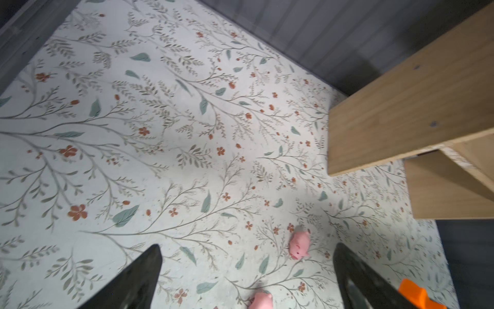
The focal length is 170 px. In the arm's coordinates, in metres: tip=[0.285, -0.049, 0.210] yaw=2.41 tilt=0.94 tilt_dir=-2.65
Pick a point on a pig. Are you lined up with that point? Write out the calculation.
Pig: pixel (300, 244)
Going straight down, the gripper lands at: (189, 241)
Offset right in the image ≈ 0.192 m
Offset up in the image ≈ -0.008 m
Image right, in the arm's axes = (cos(yaw), sin(yaw)) = (cos(2.41), sin(2.41)) = (-0.744, 0.668)
Image up, in the arm's axes = (-sin(yaw), cos(yaw)) = (-0.668, -0.744)
Move = offset right × image right + offset up × image up = 0.192 × (-0.744, 0.668) + (-0.008) × (-0.668, -0.744) = (-0.138, 0.134) m
Goal = tip + move = (0.285, -0.049) + (-0.138, 0.134) = (0.147, 0.085) m
Distance to move = √((-0.138)² + 0.134²) = 0.192 m
Lined up (within 0.02 m)? 0.192 ≥ 0.02, so no
